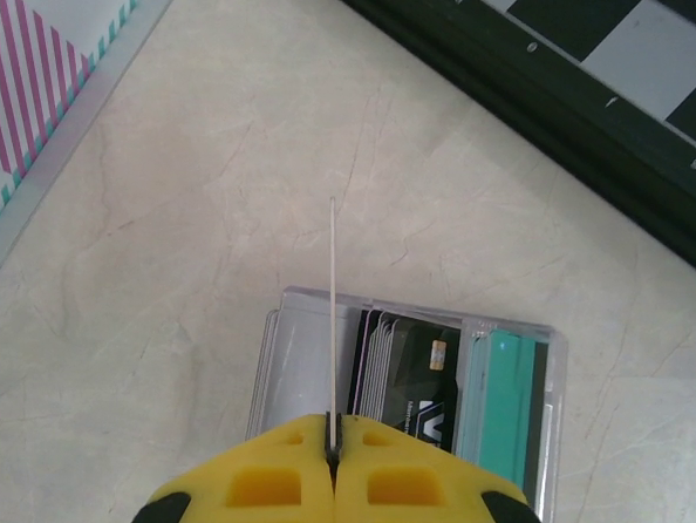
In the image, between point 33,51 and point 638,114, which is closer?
point 638,114

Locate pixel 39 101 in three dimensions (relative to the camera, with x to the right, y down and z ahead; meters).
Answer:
(-0.185, -0.096, 0.268)

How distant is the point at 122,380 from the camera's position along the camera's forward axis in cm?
23.3

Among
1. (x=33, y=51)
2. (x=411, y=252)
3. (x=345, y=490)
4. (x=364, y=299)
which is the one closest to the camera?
(x=345, y=490)

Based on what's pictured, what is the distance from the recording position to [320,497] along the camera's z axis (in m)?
0.060

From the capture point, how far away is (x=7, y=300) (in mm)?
251

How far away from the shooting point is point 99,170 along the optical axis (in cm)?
25.9

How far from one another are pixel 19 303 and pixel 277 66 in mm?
197

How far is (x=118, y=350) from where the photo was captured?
0.237 metres

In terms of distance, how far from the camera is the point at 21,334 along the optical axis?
0.245 meters

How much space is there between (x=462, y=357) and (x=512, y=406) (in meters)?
0.031

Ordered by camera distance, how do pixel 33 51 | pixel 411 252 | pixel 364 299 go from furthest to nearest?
pixel 33 51 > pixel 411 252 > pixel 364 299

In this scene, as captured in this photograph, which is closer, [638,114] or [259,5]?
[638,114]

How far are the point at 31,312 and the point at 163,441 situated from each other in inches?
4.20

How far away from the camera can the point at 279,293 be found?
232 mm

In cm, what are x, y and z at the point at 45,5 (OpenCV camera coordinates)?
(-16.7, -14.1, 24.7)

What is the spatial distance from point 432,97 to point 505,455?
17.4cm

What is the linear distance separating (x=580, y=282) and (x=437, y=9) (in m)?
0.141

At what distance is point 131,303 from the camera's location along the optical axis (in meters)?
0.241

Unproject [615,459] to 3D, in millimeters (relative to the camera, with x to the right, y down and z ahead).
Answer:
(116, 85, 200)

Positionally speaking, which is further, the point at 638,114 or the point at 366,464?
the point at 638,114

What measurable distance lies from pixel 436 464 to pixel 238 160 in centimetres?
21.3

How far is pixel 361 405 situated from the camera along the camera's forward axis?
0.520 ft
